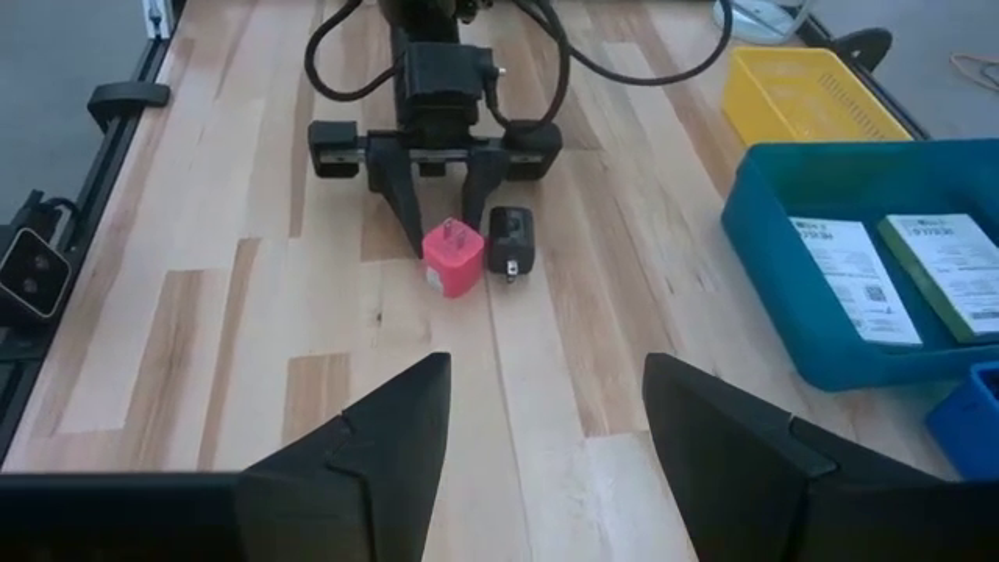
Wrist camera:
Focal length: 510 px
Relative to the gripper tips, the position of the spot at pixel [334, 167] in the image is higher.
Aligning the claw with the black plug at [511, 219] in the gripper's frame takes 0.4 centimetres left and 2.7 centimetres down.
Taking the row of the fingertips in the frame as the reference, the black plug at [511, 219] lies above it.
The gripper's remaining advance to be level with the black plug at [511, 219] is 26.0 centimetres.
